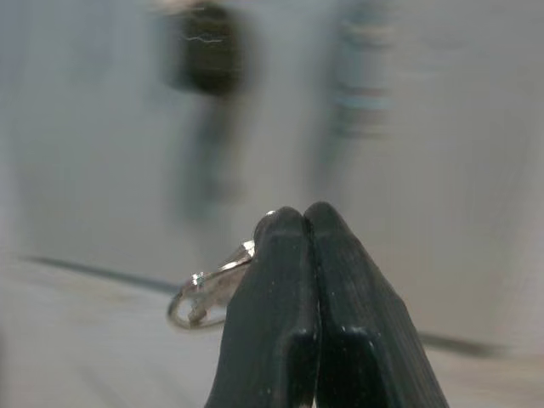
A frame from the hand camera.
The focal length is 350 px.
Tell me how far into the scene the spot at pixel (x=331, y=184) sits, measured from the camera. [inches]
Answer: 6.7
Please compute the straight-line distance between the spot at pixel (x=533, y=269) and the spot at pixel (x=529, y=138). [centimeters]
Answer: 5.9
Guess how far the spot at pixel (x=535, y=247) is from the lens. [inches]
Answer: 5.8
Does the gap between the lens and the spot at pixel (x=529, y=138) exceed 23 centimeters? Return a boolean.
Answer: False
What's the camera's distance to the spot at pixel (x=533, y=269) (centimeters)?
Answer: 15.1
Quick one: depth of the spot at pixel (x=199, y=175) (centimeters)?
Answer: 19.8
